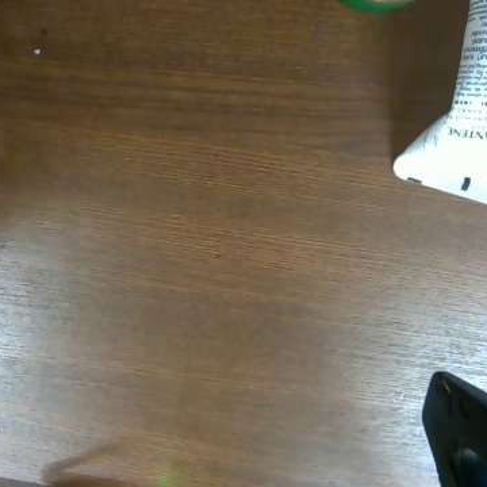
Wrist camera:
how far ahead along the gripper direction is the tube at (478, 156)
approximately 132mm
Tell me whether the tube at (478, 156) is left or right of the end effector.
right
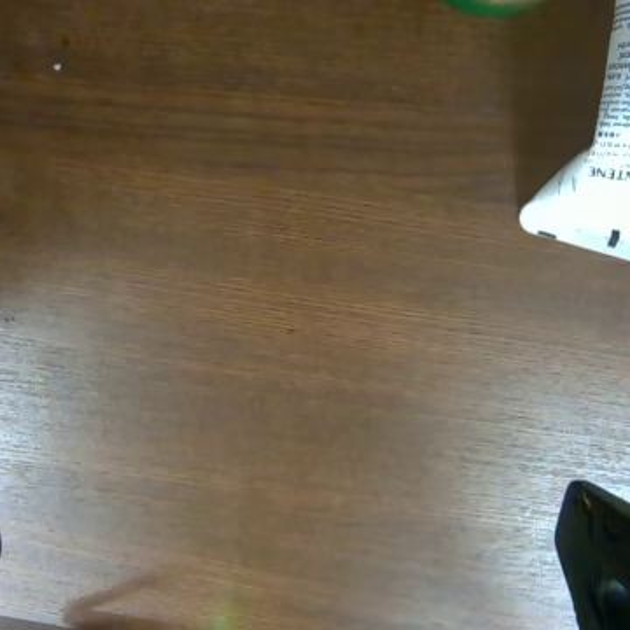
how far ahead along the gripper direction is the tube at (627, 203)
approximately 132mm
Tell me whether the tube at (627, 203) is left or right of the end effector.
right
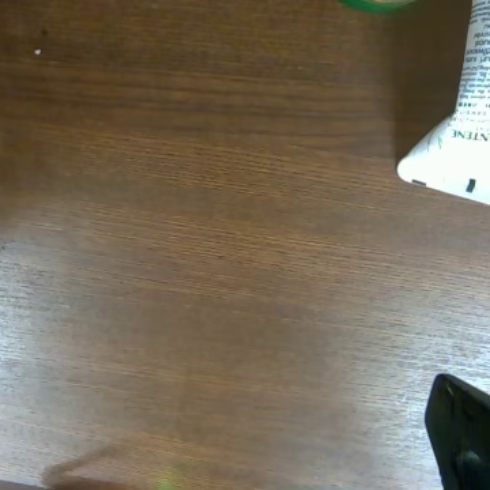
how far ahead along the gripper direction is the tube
approximately 131mm
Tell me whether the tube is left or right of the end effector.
right
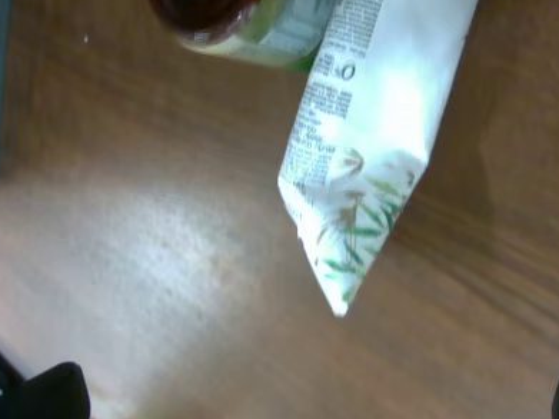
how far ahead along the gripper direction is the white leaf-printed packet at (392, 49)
approximately 119mm
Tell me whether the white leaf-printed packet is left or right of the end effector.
right
